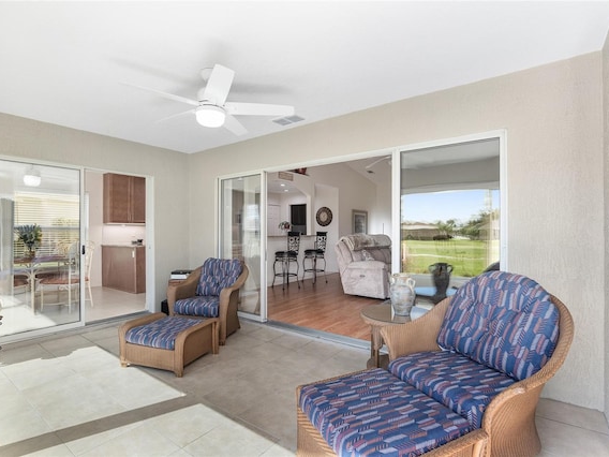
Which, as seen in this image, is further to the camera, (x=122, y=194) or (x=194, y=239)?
(x=122, y=194)

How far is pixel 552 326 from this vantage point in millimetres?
1657

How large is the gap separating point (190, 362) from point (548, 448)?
277 cm

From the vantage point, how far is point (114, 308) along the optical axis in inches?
200

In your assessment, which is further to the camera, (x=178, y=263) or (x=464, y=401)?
(x=178, y=263)

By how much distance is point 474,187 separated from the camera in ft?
9.53

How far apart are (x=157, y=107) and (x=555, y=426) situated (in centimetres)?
447

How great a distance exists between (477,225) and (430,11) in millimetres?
1807

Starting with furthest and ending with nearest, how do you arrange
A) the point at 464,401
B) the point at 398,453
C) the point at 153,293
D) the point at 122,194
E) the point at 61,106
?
the point at 122,194 > the point at 153,293 > the point at 61,106 > the point at 464,401 > the point at 398,453

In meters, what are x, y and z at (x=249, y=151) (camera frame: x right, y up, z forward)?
(-0.83, 1.15, 4.65)

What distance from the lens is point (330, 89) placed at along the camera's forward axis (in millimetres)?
3010

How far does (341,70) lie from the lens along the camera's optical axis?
8.72ft

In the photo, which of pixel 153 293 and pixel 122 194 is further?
pixel 122 194

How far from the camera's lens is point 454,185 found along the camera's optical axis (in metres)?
3.02

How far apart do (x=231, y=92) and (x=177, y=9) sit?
1.18 metres

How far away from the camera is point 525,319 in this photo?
175 cm

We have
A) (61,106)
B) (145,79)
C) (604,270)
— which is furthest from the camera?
(61,106)

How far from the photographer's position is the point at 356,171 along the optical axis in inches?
405

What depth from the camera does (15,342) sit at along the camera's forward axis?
3571 mm

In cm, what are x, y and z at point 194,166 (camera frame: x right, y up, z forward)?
(-192, 107, 540)

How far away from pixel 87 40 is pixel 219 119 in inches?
40.5

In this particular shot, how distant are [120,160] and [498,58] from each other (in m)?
4.73

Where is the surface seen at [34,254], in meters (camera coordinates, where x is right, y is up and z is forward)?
(-3.48, -0.34, 3.95)
